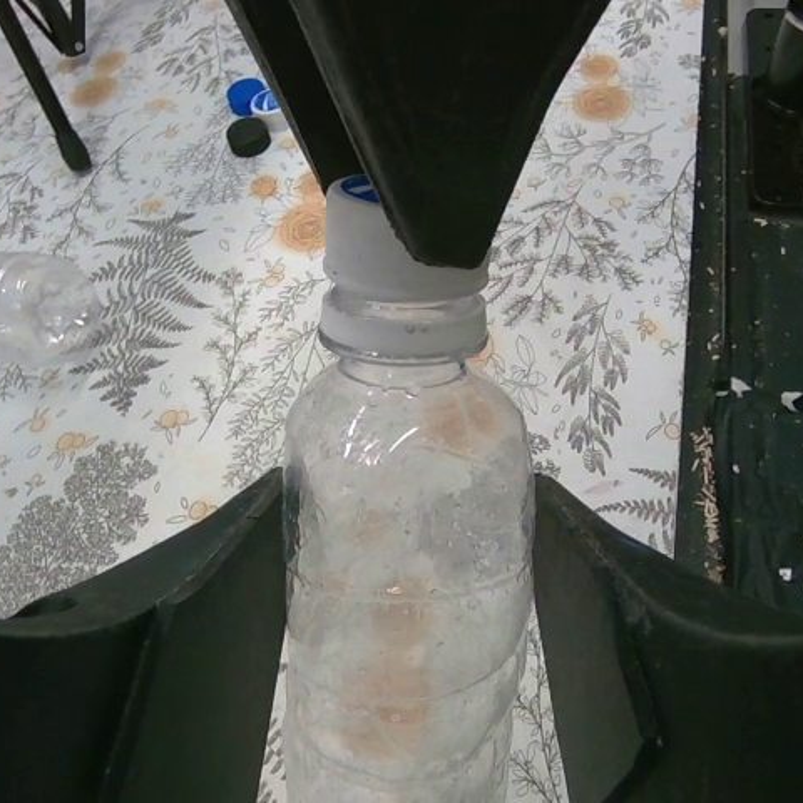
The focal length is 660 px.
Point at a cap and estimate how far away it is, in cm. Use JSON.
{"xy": [250, 134], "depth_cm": 46.3}
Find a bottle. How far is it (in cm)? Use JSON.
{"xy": [409, 480], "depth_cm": 11.8}
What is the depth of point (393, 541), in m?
0.12
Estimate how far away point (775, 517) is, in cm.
30.3
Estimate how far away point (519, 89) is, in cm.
9.1
